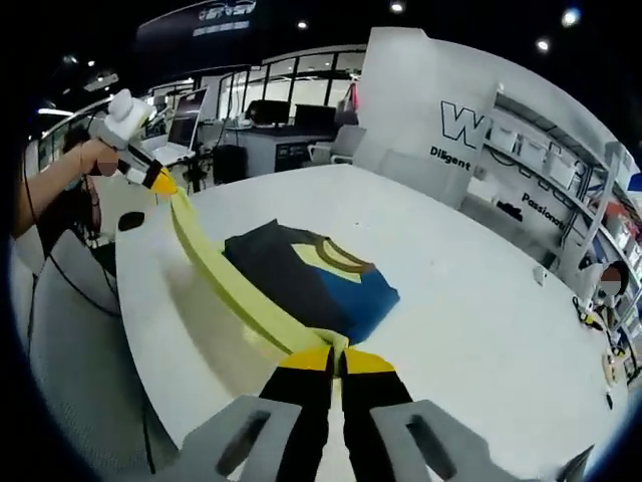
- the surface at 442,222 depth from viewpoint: 72 cm
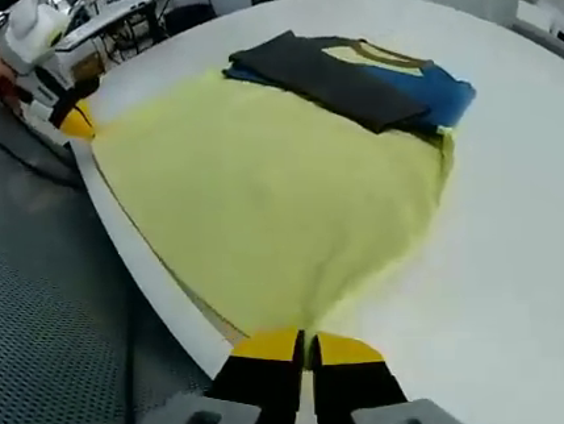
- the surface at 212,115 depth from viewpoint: 30 cm
